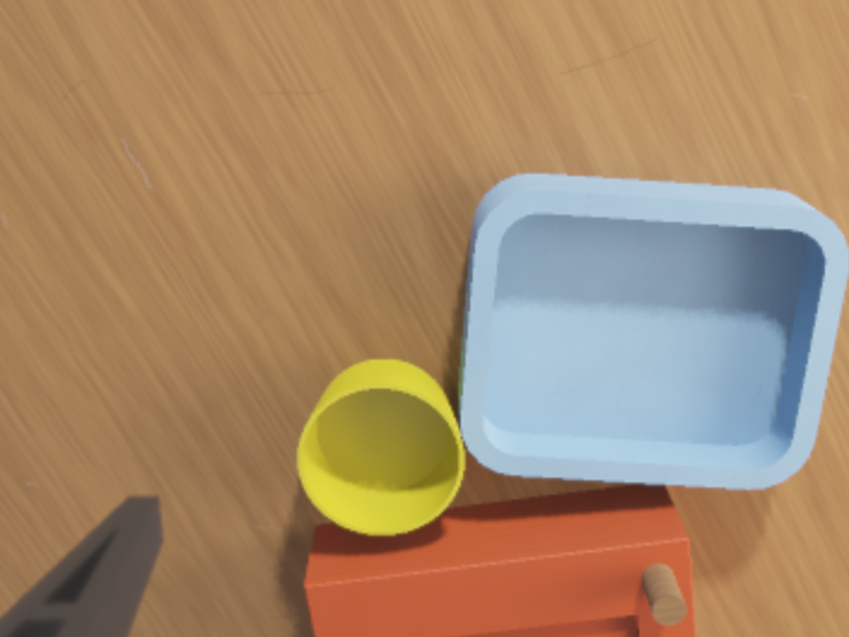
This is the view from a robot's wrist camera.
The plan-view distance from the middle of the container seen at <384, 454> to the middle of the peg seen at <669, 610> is 10.0 centimeters.
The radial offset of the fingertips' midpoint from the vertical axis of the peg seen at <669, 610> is 14.8 centimeters.
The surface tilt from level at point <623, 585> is 0°.
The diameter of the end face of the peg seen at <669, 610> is 1.1 centimeters.
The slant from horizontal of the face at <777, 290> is 0°.
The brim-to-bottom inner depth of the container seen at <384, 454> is 2.4 centimeters.
